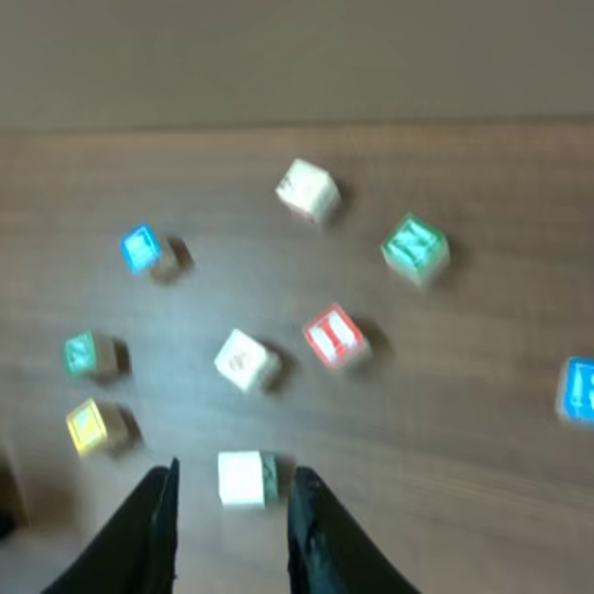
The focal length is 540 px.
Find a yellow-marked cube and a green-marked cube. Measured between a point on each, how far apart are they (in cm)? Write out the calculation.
Yellow-marked cube: at (96, 426), depth ≈ 40.8 cm
Green-marked cube: at (416, 245), depth ≈ 34.9 cm
Gap across the image ≈ 25.9 cm
Depth gap = 40.8 - 34.9 = 5.9 cm
Distance = √(gap across the image² + depth gap²) = √(25.9² + 5.9²) = 26.6 cm
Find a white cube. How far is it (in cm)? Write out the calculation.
Pixel: (306, 191)
Edges: (286, 176), (335, 208)
Apparent size = √((335 - 286)² + (208 - 176)²) = 59 px
True size ≈ 4.4 cm
Depth = focal length · true size / apparent size = 540 · 4.4 / 59 = 40.3 cm
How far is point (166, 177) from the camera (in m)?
0.488
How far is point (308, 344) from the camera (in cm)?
39.1
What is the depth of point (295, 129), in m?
0.447
